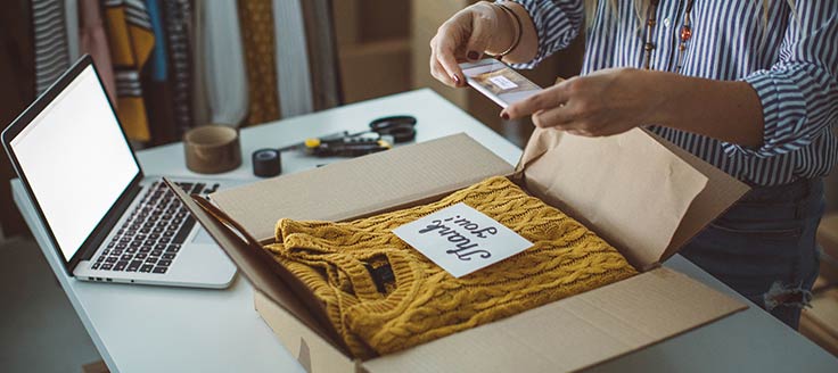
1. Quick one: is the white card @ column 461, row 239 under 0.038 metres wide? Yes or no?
No
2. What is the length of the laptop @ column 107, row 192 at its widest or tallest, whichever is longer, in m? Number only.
0.4
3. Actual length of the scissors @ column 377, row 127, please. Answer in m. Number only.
0.2
